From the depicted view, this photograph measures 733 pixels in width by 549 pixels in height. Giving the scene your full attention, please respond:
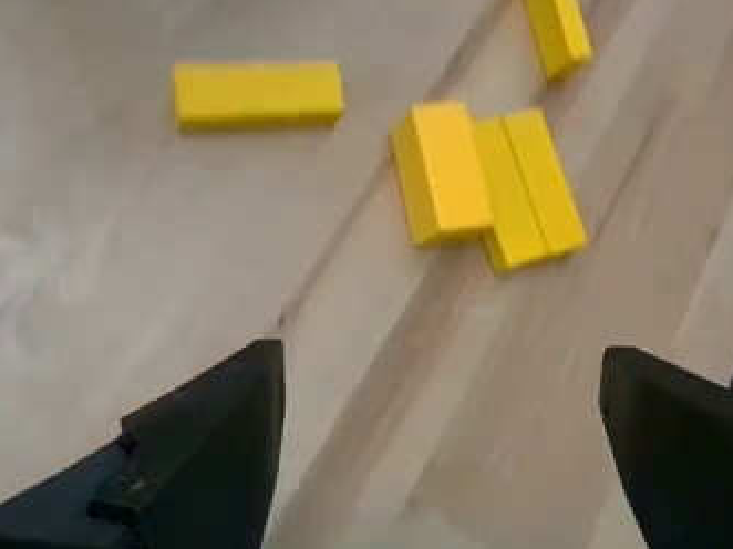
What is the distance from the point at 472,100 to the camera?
0.370m

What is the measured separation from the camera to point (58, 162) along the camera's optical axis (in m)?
0.294

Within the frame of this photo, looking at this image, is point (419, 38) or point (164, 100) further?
point (419, 38)

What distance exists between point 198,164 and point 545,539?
0.774 ft

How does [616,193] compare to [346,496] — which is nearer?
[346,496]

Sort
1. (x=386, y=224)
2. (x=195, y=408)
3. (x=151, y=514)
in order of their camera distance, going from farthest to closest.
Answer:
(x=386, y=224) > (x=195, y=408) > (x=151, y=514)

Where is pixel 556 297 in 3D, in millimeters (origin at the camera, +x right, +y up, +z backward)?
(97, -12, -366)

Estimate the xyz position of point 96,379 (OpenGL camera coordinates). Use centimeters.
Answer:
(-10.7, -4.1, -28.5)

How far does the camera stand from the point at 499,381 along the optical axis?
0.345 metres

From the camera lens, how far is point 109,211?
0.977 feet

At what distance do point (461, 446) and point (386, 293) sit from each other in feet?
0.258

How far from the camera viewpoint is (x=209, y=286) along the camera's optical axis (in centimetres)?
30.6

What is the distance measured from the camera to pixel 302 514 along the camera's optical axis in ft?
0.994

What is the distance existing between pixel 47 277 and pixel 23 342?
26 mm

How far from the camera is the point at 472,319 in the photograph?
347 mm

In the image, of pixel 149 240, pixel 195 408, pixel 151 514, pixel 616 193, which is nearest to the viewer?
pixel 151 514

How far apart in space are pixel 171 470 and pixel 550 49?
14.33 inches

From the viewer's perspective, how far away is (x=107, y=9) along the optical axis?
313 mm

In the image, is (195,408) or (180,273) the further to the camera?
(180,273)

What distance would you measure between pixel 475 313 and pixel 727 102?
8.97 inches

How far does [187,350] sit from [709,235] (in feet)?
0.981

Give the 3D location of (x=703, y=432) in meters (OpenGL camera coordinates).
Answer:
(0.037, -0.017, -0.078)

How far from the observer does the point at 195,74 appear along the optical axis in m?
0.310
